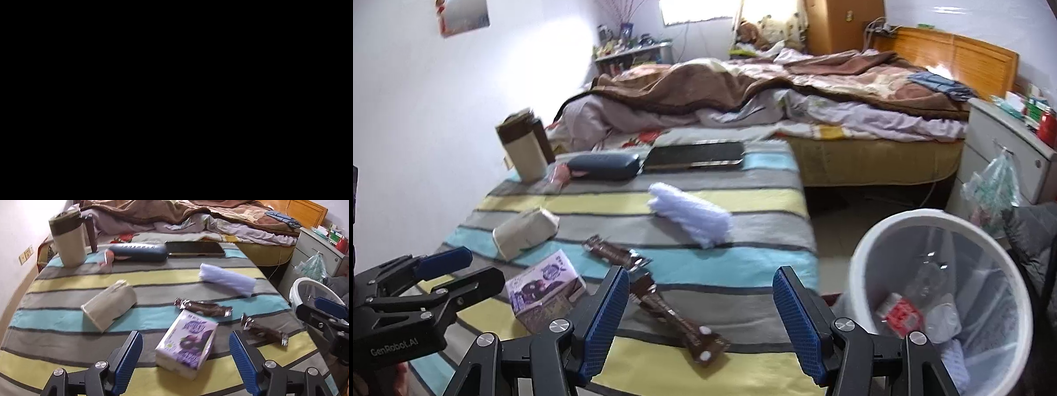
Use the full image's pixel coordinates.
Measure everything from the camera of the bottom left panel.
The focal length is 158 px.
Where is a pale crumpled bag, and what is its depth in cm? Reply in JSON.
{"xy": [226, 280], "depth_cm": 28.5}
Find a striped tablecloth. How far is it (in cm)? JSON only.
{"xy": [60, 280], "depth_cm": 26.6}
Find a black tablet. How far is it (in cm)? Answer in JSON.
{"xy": [195, 247], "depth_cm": 41.0}
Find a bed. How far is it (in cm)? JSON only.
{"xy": [201, 214], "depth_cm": 81.7}
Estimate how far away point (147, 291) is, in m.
0.273
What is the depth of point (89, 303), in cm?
19.1
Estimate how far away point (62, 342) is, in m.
0.167
